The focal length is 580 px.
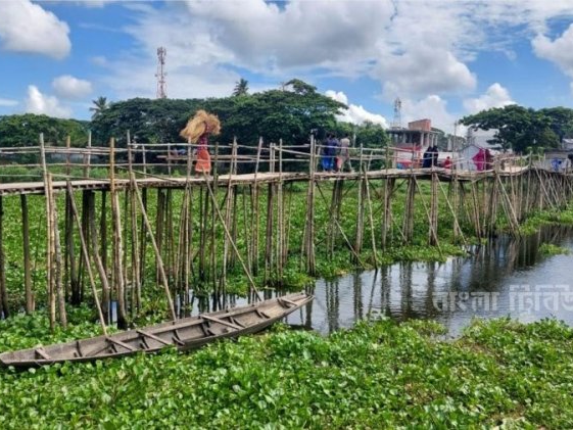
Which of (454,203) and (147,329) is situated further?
(454,203)

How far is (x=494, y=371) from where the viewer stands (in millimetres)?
9222

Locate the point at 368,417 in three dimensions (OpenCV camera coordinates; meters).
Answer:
(1.07, 2.64, 7.50)

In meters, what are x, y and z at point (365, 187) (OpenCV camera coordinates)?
(2.60, -0.91, 19.02)

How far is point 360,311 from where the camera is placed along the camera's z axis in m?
14.7

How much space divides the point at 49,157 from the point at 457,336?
3345 centimetres

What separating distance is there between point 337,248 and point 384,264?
176cm

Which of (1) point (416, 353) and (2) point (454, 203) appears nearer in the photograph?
(1) point (416, 353)

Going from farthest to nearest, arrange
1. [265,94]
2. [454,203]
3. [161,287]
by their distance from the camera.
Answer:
[265,94]
[454,203]
[161,287]

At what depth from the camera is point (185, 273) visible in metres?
13.9

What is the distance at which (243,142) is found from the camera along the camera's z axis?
42927 millimetres

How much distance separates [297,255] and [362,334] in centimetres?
727

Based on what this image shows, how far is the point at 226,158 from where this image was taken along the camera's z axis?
54.5 ft

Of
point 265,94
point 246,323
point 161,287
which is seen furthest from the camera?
point 265,94

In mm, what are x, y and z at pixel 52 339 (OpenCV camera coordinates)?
(-4011, 2137, 9900)

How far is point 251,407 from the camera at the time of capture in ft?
24.7

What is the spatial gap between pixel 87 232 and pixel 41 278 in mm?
2090

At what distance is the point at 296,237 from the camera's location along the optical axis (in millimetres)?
20608

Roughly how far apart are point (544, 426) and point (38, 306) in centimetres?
1052

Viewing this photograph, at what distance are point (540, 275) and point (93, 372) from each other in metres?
15.4

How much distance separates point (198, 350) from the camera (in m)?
9.96

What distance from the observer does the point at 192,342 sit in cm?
1028

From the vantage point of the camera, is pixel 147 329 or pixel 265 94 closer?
pixel 147 329
